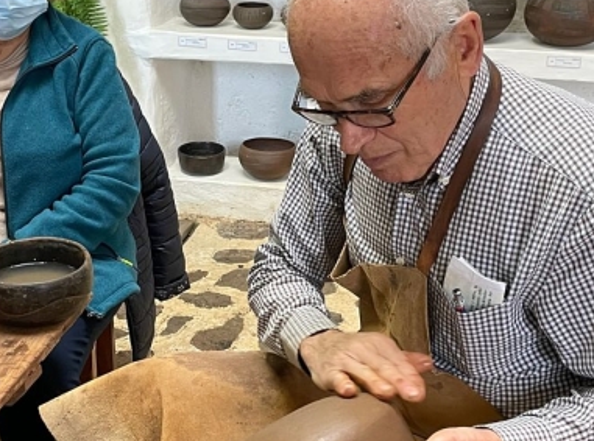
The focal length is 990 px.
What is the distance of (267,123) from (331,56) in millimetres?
3604

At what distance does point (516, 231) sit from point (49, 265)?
92 centimetres

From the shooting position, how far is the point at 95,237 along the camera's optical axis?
232cm

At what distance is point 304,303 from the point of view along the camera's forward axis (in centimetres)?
179

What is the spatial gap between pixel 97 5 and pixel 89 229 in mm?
2086

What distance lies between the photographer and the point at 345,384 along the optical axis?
4.85 ft

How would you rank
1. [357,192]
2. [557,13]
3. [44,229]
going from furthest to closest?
[557,13] → [44,229] → [357,192]

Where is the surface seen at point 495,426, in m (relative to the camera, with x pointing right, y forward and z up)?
(0.28, 1.42, -0.29)

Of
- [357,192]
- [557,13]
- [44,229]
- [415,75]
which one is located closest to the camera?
[415,75]

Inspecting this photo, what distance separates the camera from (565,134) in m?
1.50

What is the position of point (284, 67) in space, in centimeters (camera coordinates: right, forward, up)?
(-6, 483, 74)

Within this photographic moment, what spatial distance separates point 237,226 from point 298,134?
2.23 feet

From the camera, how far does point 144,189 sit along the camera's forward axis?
8.63 feet

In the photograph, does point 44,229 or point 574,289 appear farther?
point 44,229

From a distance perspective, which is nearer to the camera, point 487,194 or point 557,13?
point 487,194

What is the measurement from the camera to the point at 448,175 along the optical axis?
156 cm

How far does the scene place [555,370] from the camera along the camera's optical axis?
1603 mm

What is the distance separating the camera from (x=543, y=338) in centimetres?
158

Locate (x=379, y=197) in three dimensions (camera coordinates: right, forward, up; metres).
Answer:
(0.14, 1.71, 0.04)

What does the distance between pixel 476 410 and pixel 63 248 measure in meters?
0.85

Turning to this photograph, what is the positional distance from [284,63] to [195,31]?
1.35 ft

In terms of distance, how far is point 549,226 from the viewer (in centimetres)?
147

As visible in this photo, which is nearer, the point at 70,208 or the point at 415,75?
the point at 415,75
